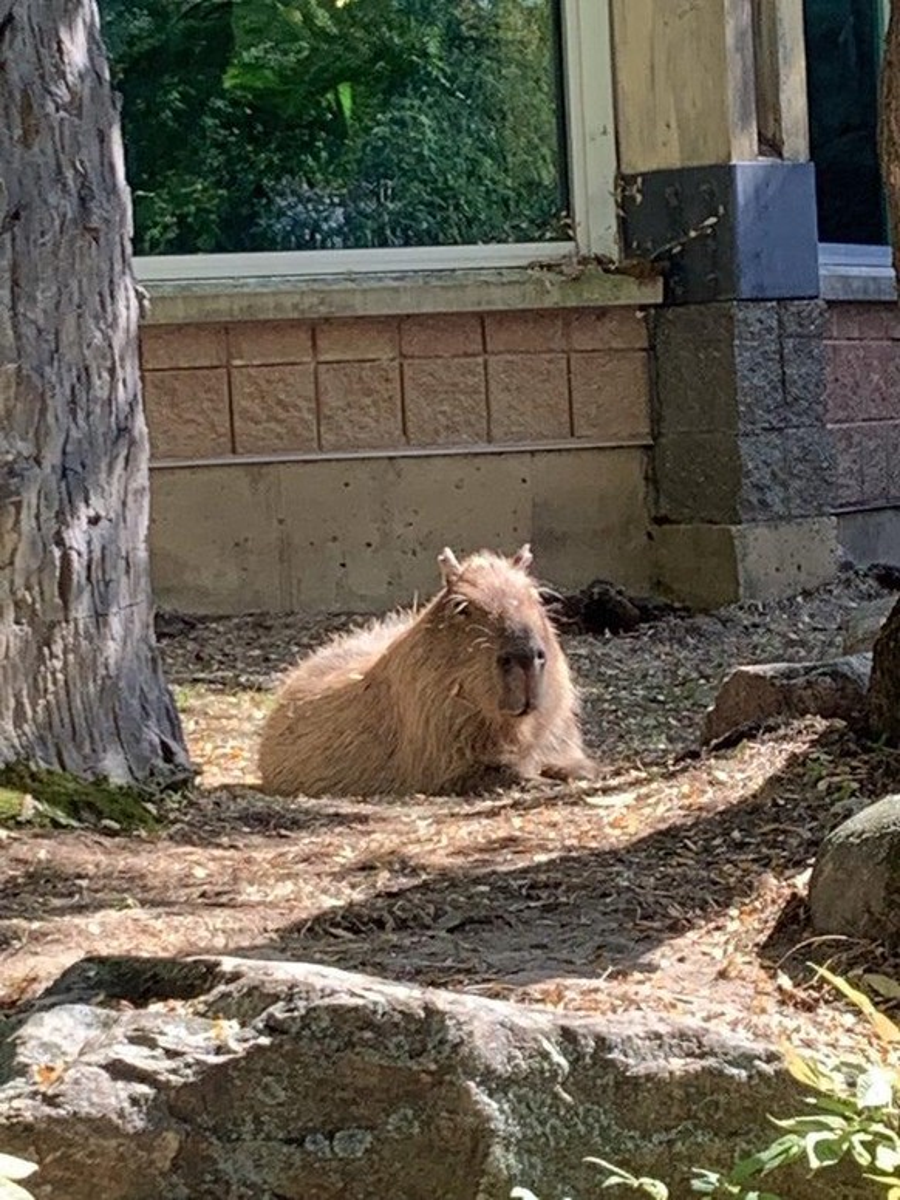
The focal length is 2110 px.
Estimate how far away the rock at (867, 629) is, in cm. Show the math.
Opposite edges: (899, 596), (844, 654)
Physical size ≈ 30.5 cm
Size in the image = √((899 − 844)² + (654 − 596)²) = 80 px
Distance = focal length × physical size ÷ size in the image = 2110 × 30.5 ÷ 80 = 804.4 cm
